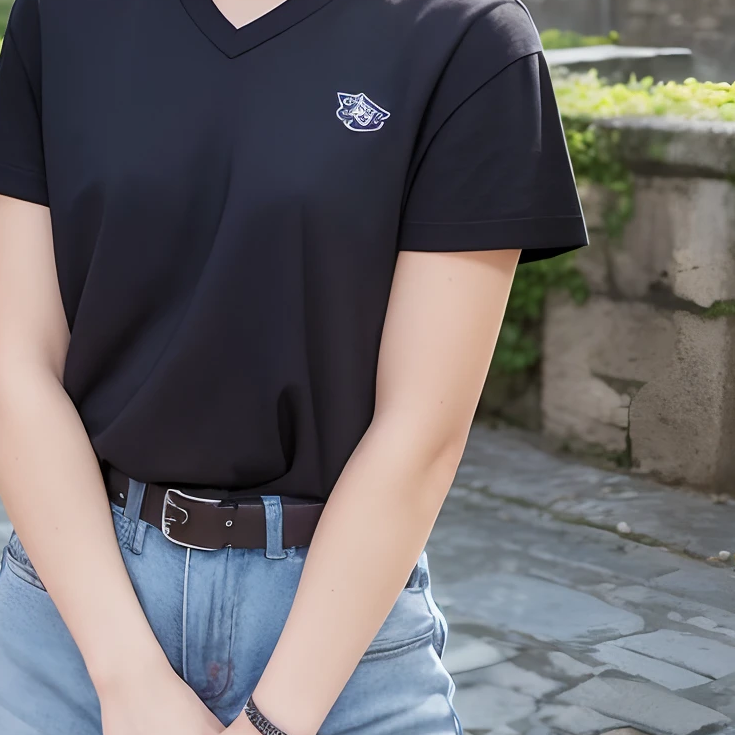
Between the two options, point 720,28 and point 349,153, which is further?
point 720,28

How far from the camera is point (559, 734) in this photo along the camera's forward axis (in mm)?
3913

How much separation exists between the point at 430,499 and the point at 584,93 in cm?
504

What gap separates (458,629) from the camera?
15.0 feet

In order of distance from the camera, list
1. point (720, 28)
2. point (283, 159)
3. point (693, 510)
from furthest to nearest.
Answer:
1. point (720, 28)
2. point (693, 510)
3. point (283, 159)

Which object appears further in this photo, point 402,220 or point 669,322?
point 669,322

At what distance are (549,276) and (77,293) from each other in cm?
470

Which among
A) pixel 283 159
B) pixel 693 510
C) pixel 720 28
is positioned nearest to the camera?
pixel 283 159

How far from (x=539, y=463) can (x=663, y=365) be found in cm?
55

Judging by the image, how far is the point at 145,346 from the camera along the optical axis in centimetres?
141

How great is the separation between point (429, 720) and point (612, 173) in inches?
180

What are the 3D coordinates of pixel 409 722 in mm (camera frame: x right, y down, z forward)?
(32, 271, 1445)

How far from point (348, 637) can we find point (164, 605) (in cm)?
16

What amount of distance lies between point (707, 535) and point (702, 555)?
155mm

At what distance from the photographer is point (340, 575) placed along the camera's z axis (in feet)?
4.40

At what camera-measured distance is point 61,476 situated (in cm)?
141

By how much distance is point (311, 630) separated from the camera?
1341 mm

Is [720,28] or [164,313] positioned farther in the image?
[720,28]

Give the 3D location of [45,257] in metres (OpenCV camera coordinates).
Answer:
(-0.25, -0.09, 1.46)

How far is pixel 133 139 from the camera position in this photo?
139 cm

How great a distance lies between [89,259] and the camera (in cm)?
144

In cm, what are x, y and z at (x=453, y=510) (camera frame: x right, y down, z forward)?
(26, 43, 566)

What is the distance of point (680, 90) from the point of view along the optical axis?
626cm
